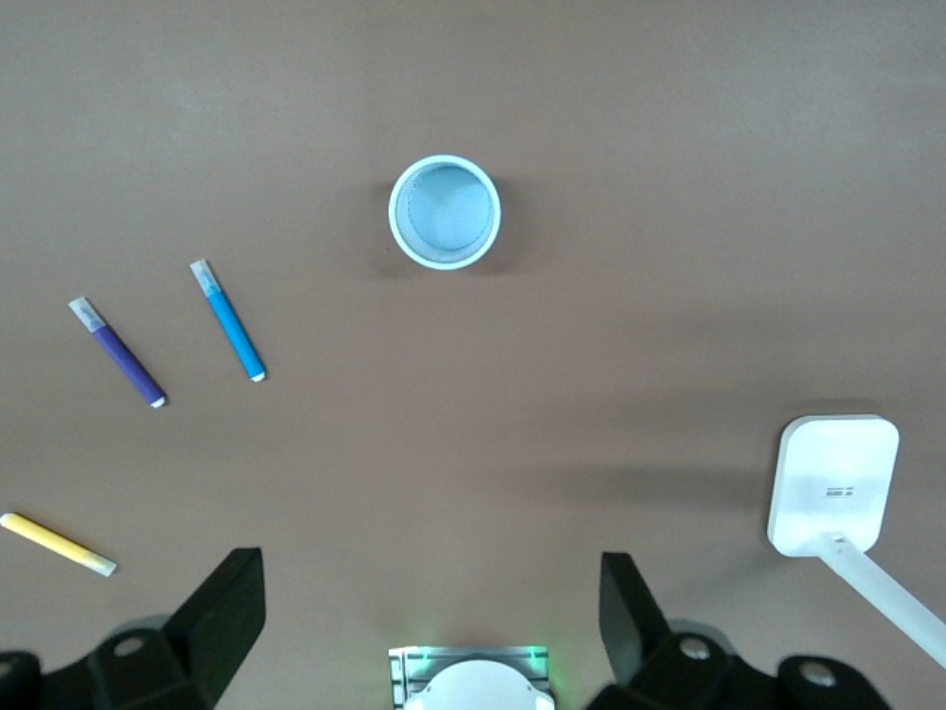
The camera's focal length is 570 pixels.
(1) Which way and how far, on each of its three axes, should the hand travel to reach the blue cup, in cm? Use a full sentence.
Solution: The displacement from the fingertips to the blue cup in the end-effector frame is 5.2 cm to the left, 14.2 cm up and 32.6 cm forward.
